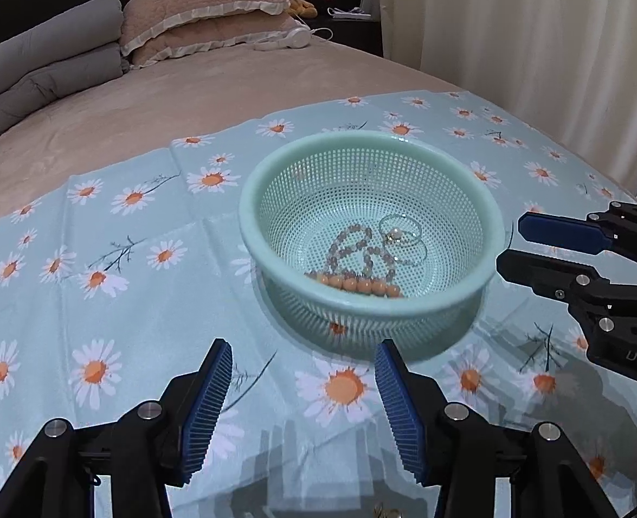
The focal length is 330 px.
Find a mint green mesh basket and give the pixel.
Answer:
(482,230)

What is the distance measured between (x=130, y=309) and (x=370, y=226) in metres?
0.24

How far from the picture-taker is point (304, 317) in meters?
0.26

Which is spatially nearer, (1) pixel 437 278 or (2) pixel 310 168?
(1) pixel 437 278

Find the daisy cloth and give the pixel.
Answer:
[87,344]

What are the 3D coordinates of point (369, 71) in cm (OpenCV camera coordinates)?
(13.4, -47.2, 74.5)

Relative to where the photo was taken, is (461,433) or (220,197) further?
(220,197)

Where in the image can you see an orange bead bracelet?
[361,285]

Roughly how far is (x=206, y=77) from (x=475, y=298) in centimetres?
80.0

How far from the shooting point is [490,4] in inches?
33.73

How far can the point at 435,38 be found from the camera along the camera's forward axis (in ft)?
3.87

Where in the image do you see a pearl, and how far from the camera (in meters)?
[404,236], 0.326 meters

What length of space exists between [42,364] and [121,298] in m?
0.10

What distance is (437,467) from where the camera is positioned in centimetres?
6.2

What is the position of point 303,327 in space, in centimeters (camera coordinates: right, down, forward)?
(-1.1, 5.3, 25.7)

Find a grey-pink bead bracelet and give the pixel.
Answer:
[352,246]

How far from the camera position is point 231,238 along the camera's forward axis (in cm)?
31.6

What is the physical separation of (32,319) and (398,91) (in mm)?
735

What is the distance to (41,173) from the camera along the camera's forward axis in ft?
1.44

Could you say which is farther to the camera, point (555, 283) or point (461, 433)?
point (555, 283)

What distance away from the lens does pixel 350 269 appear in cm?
29.2

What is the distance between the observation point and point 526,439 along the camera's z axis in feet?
0.21
